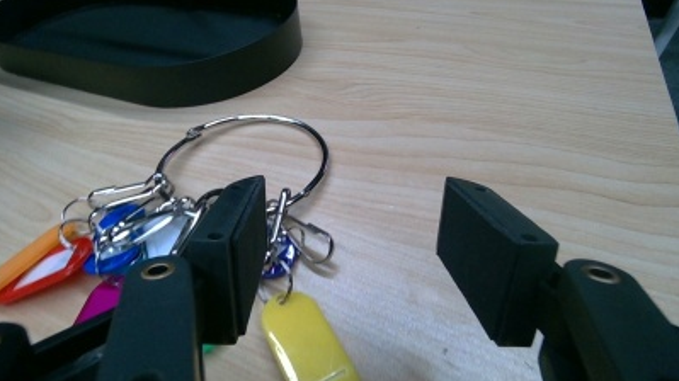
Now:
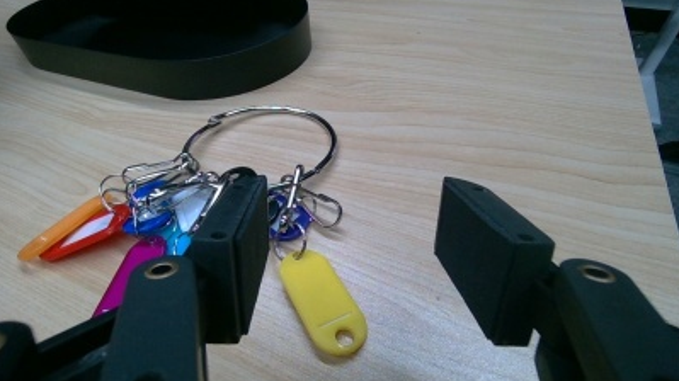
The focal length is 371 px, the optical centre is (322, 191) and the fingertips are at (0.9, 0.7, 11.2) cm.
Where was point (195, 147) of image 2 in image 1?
[172, 164]
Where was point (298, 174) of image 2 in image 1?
[285, 199]
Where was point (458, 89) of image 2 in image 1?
[463, 92]
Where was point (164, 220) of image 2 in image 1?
[131, 256]
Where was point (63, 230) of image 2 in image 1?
[20, 266]
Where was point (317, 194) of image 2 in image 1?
[305, 224]
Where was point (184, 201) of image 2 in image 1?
[155, 232]
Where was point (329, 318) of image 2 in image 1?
[318, 378]
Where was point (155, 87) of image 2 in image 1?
[133, 93]
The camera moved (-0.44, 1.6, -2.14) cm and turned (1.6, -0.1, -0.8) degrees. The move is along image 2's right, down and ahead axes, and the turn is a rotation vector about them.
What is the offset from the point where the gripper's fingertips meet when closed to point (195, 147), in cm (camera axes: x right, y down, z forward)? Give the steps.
In image 1: (172, 164)
Lens distortion: small
Without the rotation = (172, 164) rotated by (-1.6, 0.1, 0.8) degrees = (173, 172)
Parallax in y = 172 − 147 = 25 px
Pixels from centre = 172 − 191 = -19 px
Depth = (focal length × move down − pixels from centre × move ahead) ÷ parallax = (371 × 1.6 − (-19) × (-2.14)) ÷ 25 = (593.6 − 40.66) ÷ 25 = 552.94 ÷ 25 = 22.1 cm
Right of the camera = (x − centre x) × depth ÷ focal length = (195 − 322) × 22.1 ÷ 371 = -7.6 cm
Down from the camera = (y − centre y) × depth ÷ focal length = (147 − 191) × 22.1 ÷ 371 = -2.6 cm
Offset = (right, down, depth) − fingertips = (-7.6, -2.6, 22.1) − (0.9, 0.7, 11.2) = (-8.5, -3.3, 10.9) cm
Between the fingers? no
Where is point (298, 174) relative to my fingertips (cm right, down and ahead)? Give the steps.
In image 1: (285, 199)
Lens distortion: small
Without the rotation = (285, 199) rotated by (-1.6, 0.1, 0.8) degrees = (285, 209)
Parallax in y = 209 − 174 = 35 px
Pixels from centre = 209 − 191 = 18 px
Depth = (focal length × move down − pixels from centre × move ahead) ÷ parallax = (371 × 1.6 − 18 × (-2.14)) ÷ 35 = (593.6 − (-38.52)) ÷ 35 = 632.12 ÷ 35 = 18.1 cm
Right of the camera = (x − centre x) × depth ÷ focal length = (298 − 322) × 18.1 ÷ 371 = -1.2 cm
Down from the camera = (y − centre y) × depth ÷ focal length = (174 − 191) × 18.1 ÷ 371 = -0.8 cm
Offset = (right, down, depth) − fingertips = (-1.2, -0.8, 18.1) − (0.9, 0.7, 11.2) = (-2.1, -1.5, 6.9) cm
Between the fingers? no
